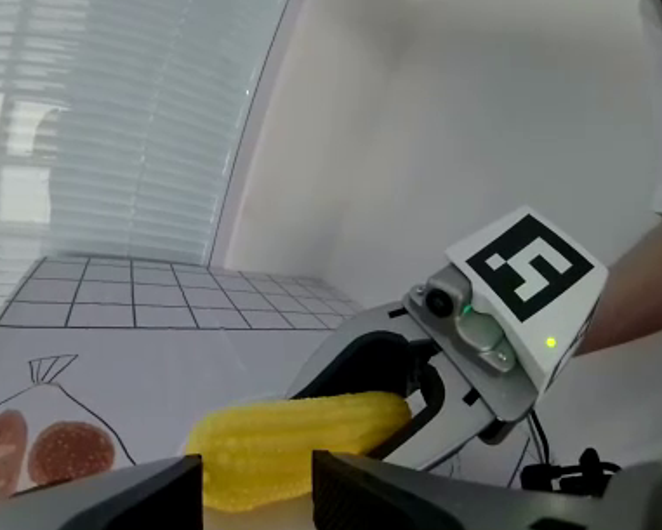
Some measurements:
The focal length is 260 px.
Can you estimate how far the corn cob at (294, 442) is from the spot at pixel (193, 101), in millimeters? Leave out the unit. 503
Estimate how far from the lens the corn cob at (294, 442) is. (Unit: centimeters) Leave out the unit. 10.2
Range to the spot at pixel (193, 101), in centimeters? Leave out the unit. 38.5
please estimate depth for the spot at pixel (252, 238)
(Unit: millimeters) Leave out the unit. 505
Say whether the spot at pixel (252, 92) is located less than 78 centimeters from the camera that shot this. yes
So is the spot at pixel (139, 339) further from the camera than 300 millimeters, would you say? no
